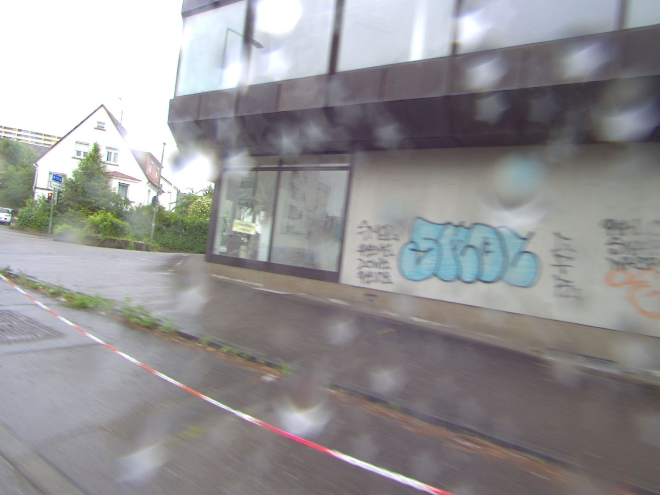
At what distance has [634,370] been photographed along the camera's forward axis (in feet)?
19.2

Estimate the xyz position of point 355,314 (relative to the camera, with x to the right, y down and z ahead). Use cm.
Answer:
(52, 130, 813)

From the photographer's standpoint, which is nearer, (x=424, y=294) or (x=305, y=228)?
(x=424, y=294)

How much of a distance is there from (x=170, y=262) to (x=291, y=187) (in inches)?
223

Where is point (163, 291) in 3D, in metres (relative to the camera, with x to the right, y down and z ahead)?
(-3.37, 0.87, 8.50)

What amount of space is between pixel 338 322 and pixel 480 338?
2633mm

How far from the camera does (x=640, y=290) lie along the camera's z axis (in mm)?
6115

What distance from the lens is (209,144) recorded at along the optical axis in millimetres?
10670

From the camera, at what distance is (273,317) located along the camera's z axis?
23.4 ft

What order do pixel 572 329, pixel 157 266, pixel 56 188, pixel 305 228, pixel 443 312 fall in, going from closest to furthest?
pixel 572 329 < pixel 443 312 < pixel 305 228 < pixel 157 266 < pixel 56 188

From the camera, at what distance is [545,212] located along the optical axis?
274 inches

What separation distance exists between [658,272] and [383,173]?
521 centimetres

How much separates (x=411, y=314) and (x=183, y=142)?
7390 mm

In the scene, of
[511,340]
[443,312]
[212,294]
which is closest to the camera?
[511,340]

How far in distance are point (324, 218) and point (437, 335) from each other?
196 inches

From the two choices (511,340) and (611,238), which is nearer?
(611,238)

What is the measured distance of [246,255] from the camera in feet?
38.6

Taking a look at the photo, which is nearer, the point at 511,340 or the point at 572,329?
the point at 572,329

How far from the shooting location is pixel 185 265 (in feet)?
44.3

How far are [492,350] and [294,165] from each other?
6832 millimetres

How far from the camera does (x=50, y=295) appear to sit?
7.63 m

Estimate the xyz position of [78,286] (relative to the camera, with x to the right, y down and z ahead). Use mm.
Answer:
(-4829, 720, 8158)

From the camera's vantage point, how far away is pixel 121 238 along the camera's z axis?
73.1 ft
